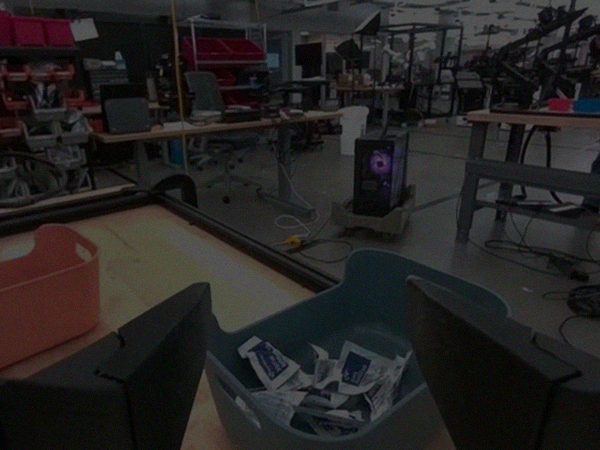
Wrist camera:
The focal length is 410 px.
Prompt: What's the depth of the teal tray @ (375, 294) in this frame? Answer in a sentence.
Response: It's roughly 1.3 feet from the lens.

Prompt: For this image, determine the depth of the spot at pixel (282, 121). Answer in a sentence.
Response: That's 9.7 feet.

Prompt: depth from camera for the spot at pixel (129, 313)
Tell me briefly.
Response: Estimated at 1.4 feet.

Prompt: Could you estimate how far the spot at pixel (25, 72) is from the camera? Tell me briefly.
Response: Approximately 6.4 feet.

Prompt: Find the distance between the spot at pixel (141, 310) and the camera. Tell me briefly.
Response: 1.4 feet or so.

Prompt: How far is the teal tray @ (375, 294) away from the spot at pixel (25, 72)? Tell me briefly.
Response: Somewhere around 7.6 feet.

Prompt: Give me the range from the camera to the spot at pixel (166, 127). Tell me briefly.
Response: 8.6 feet from the camera.

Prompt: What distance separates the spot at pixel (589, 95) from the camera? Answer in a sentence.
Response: Its depth is about 8.0 feet.

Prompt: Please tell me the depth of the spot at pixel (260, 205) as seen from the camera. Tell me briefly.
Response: Approximately 11.6 feet.

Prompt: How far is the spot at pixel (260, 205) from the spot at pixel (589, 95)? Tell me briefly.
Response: Somewhere around 7.7 feet.

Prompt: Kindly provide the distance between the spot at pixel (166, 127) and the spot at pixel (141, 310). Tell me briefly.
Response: ~7.9 feet

